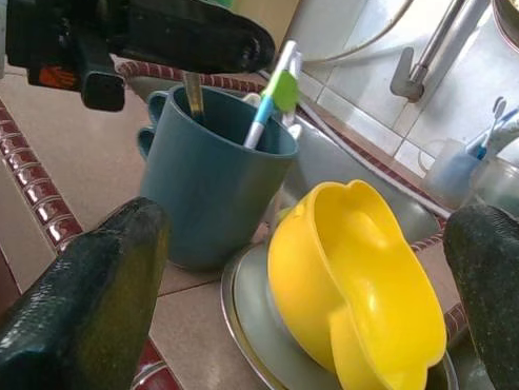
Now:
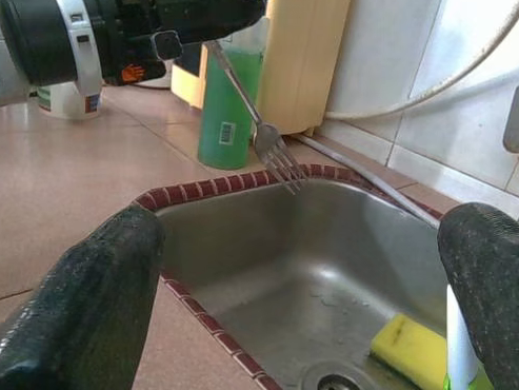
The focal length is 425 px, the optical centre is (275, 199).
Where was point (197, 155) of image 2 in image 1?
hidden
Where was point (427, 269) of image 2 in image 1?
[325, 173]
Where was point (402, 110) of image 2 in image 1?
[334, 59]
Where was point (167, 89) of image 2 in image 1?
hidden
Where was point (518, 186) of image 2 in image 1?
[400, 127]
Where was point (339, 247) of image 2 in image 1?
hidden
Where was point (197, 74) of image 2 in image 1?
out of view
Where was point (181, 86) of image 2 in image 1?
hidden
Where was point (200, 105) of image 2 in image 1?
hidden
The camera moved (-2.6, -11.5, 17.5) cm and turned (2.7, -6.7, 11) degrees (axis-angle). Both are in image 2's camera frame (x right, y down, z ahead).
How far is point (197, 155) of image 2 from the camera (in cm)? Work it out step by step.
Same point in image 1: hidden, so can't triangulate
Depth by eye ~ 51.7 cm
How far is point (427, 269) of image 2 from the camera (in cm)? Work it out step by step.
Same point in image 1: (325, 173)
Lens distortion: small
Corrected for the turn = (325, 173) rotated by (-2.7, 6.7, -11) degrees = (372, 179)
Shift in y = 179 - 269 = -90 px
Pixels from centre = 179 - 199 = -20 px
Depth = (focal length * move down - pixels from centre * move ahead) / shift = (425 * (-11.5) - (-20) * 17.5) / (-90) = (-4887.5 - (-350)) / (-90) = -4537.5 / (-90) = 50.4 cm
